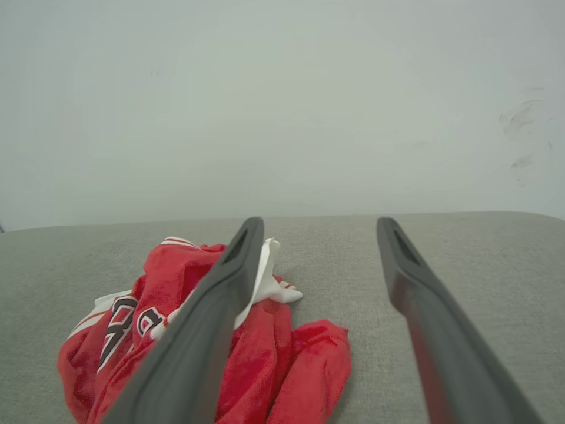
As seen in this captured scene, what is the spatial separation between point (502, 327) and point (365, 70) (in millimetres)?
484

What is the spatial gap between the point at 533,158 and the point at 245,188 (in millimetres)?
629

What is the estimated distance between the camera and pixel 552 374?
0.19m

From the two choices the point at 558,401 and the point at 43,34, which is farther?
the point at 43,34

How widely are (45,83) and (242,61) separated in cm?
47.0

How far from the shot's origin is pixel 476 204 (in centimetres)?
59.2

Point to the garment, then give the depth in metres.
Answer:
(255, 361), 0.192 metres

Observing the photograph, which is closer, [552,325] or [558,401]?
[558,401]

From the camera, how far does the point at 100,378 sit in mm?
205

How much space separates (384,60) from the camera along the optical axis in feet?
1.70

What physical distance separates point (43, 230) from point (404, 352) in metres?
0.68

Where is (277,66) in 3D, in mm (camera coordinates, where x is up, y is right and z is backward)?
(287, -10, -563)

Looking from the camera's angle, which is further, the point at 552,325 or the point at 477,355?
the point at 552,325

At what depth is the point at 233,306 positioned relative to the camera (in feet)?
0.27

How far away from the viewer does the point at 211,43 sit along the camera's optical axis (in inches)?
22.52

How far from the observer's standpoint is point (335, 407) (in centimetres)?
19.9

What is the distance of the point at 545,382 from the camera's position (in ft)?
0.60

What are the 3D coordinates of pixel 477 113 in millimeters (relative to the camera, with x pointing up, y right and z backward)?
(195, 383, -520)
